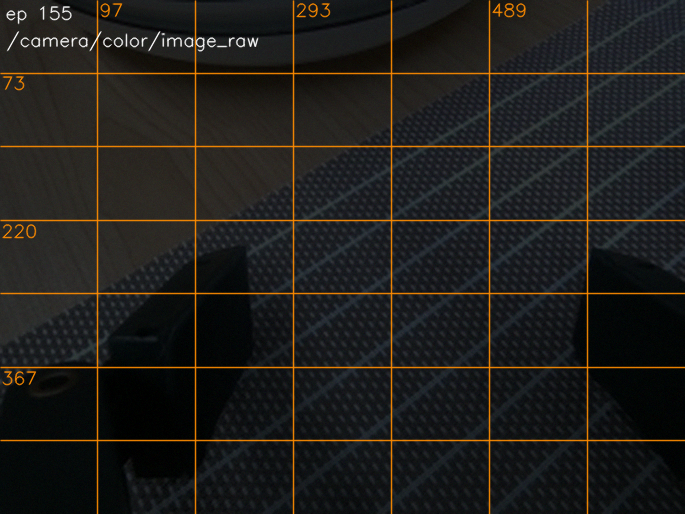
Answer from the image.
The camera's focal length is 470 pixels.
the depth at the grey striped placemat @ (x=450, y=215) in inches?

4.7

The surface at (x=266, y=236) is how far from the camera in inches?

4.7

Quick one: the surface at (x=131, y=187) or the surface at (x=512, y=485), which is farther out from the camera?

surface at (x=131, y=187)

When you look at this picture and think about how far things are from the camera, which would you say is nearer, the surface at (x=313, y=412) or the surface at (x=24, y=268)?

surface at (x=313, y=412)

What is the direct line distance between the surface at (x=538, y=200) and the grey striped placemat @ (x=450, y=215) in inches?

0.9

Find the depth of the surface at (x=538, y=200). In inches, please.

4.7

